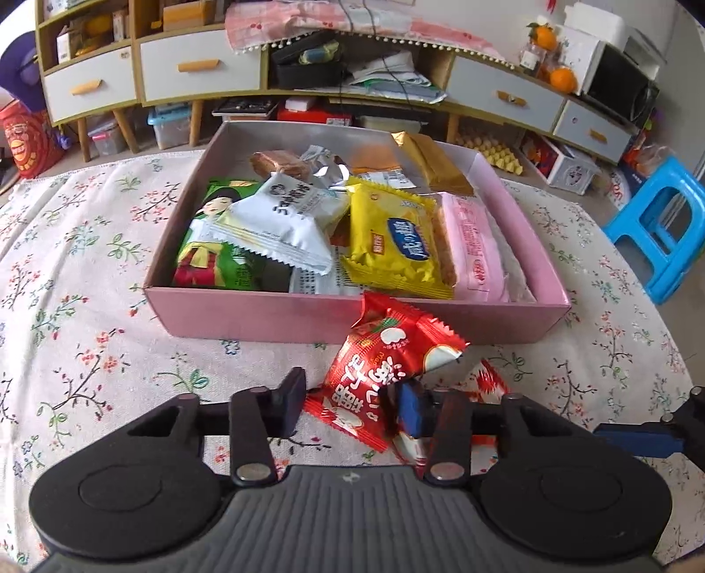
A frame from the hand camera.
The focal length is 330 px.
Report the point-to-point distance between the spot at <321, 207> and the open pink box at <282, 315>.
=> Approx. 6.4 centimeters.
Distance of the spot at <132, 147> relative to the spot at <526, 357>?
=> Approx. 120.7 centimeters.
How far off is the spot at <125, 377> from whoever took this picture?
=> Approx. 15.1 centimeters.
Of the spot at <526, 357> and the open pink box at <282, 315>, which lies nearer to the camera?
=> The open pink box at <282, 315>.
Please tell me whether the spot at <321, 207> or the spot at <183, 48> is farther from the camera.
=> The spot at <183, 48>.
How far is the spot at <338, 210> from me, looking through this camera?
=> Approx. 18.4 centimeters.
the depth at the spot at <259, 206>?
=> Approx. 16.0 centimeters.
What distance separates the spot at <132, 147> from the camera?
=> Approx. 84.6 centimeters.
